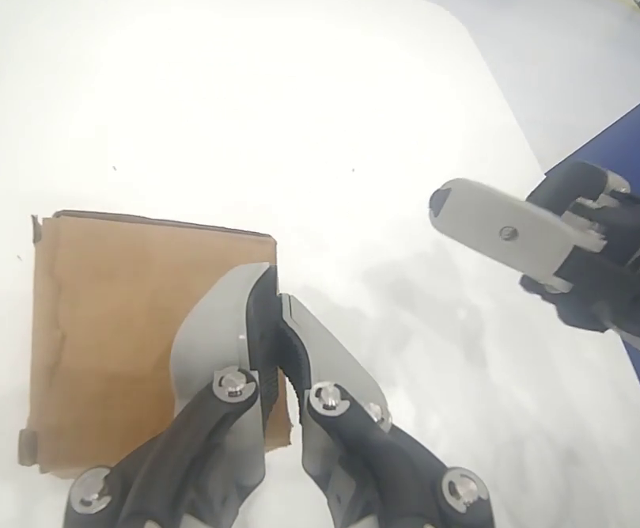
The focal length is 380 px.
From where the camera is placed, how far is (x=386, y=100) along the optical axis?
0.368 meters

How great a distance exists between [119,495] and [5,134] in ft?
0.799

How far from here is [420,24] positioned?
0.453 metres

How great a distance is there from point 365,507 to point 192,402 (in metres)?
0.043

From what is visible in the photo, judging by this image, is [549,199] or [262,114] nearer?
[549,199]

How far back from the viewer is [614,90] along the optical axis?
8.327 ft

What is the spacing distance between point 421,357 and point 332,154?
16.8cm

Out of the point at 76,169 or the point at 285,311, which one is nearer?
the point at 285,311

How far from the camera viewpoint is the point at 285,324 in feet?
0.361

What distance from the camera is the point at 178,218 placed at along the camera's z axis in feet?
0.761

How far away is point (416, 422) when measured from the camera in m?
0.235

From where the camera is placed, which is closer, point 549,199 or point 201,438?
point 201,438

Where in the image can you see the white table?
(107, 41)

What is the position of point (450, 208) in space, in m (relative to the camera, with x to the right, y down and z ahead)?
(0.047, -0.020, 0.145)

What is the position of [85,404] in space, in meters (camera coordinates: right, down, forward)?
(-0.071, 0.042, 0.103)

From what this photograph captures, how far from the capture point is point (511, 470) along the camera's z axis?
248 millimetres

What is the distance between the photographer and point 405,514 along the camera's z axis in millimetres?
63

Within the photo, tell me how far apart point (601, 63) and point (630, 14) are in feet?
5.196
